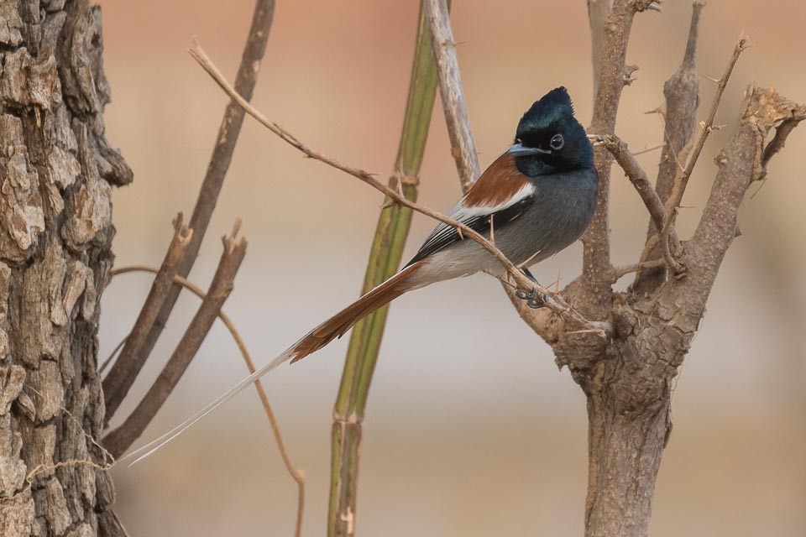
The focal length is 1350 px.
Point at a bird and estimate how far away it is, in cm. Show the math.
Position in the image: (497, 207)
Endpoints: (134, 462), (591, 147)
Size in pixels = sqrt((591 - 134)^2 + (462 - 147)^2) = 555 px
True size ≈ 29.8 cm
Depth = focal length * true size / size in pixels = 1350 * 29.8 / 555 = 72.5 cm
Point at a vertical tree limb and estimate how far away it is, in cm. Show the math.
Position in the image: (182, 348)
Endpoints: (117, 457), (244, 239)
Size in pixels = sqrt((244 - 117)^2 + (457 - 239)^2) = 252 px
True size ≈ 13.8 cm
Depth = focal length * true size / size in pixels = 1350 * 13.8 / 252 = 73.9 cm
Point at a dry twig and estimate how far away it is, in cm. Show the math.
Position in the image: (695, 156)
Endpoints: (663, 255), (740, 37)
Size in pixels = sqrt((740 - 663)^2 + (255 - 37)^2) = 231 px
True size ≈ 10.7 cm
Depth = focal length * true size / size in pixels = 1350 * 10.7 / 231 = 62.5 cm
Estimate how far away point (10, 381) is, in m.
0.651
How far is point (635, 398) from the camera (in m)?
0.664
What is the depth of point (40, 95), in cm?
65.1
